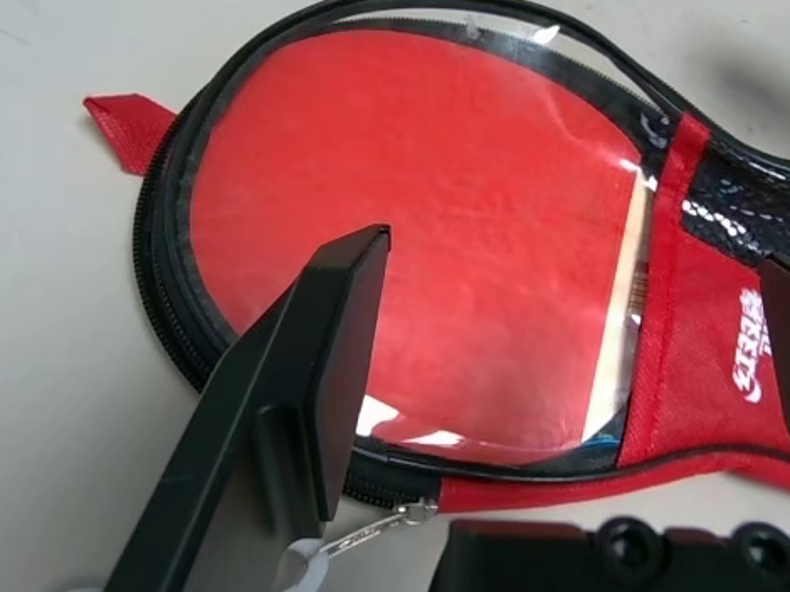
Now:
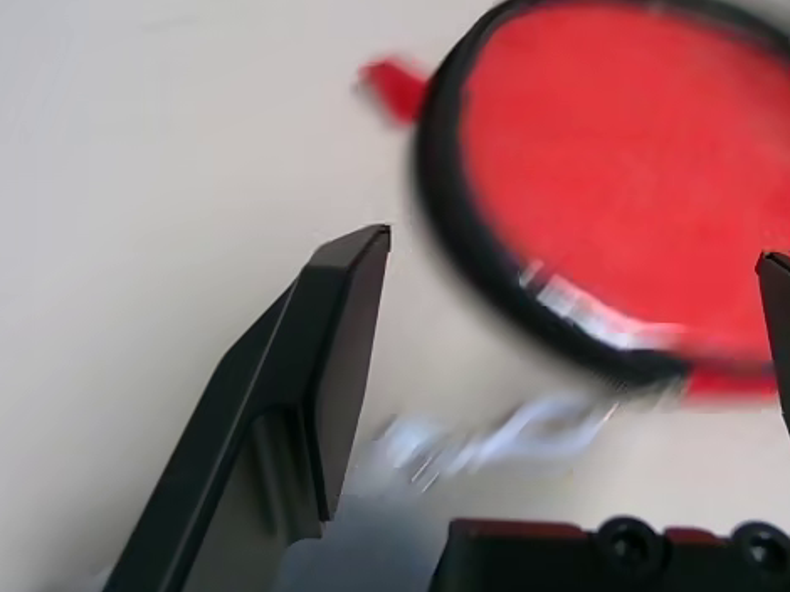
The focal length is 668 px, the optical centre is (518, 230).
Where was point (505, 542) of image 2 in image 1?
on the gripper
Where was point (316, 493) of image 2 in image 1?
on the gripper
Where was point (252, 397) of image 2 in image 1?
on the gripper
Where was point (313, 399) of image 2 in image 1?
on the gripper
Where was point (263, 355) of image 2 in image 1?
on the gripper
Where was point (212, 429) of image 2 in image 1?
on the gripper
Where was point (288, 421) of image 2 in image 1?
on the gripper
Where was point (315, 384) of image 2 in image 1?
on the gripper
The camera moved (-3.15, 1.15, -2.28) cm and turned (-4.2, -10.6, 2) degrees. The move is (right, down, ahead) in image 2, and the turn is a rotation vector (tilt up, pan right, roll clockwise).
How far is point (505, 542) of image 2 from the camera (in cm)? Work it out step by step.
Same point in image 1: it moves with the camera, so can't triangulate
Depth ~ 6.1 cm
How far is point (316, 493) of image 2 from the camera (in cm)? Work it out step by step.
Same point in image 1: it moves with the camera, so can't triangulate
Depth ~ 8.7 cm
